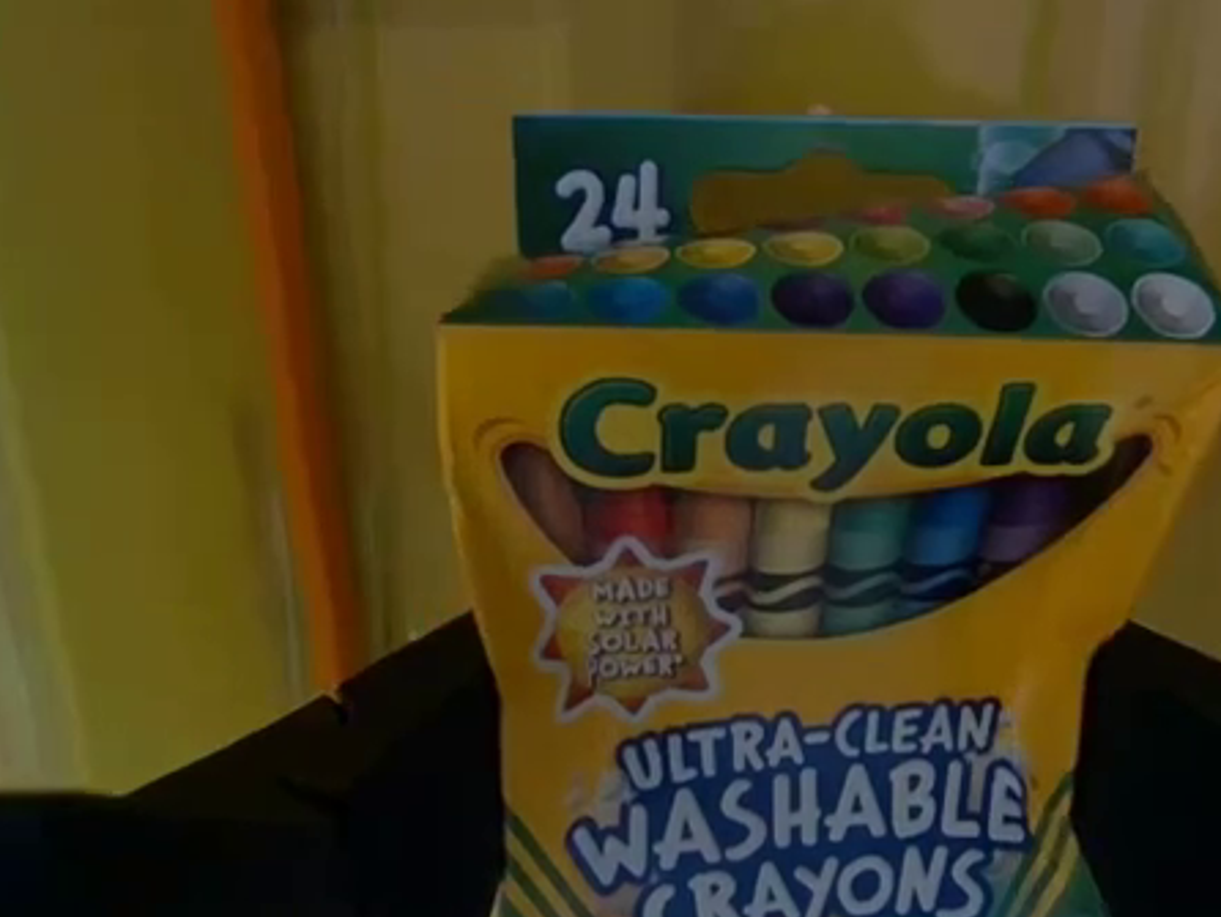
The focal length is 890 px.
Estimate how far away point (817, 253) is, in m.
0.078
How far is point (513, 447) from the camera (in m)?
0.076
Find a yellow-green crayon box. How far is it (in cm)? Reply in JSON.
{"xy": [828, 439], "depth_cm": 7.6}
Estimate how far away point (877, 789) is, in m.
0.087
